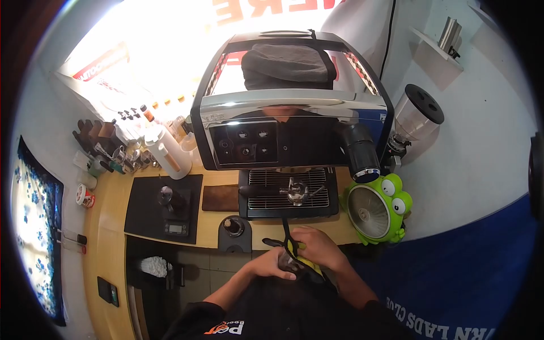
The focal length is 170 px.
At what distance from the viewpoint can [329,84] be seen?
21.9cm

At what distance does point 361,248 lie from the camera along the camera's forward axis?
73.6 cm

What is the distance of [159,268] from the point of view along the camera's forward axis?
727mm

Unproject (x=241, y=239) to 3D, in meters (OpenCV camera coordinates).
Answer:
(-0.131, 0.233, 0.605)

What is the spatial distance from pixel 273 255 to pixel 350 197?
32.6cm

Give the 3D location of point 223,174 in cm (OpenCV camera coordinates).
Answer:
(-22.5, -0.9, 70.9)

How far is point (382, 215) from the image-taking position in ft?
1.40

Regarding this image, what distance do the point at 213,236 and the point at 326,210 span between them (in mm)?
413

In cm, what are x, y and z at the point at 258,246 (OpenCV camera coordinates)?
(-6.5, 24.8, 58.8)

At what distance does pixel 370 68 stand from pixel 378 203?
359 millimetres

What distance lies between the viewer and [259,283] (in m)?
0.38

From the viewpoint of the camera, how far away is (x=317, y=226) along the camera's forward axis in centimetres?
64.3

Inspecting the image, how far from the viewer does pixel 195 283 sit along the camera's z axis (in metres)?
1.29

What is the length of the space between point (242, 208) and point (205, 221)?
22.3 centimetres

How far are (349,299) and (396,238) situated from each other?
232 millimetres

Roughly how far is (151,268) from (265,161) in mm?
977

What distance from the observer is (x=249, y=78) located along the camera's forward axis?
234mm

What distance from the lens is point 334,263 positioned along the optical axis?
0.33 m
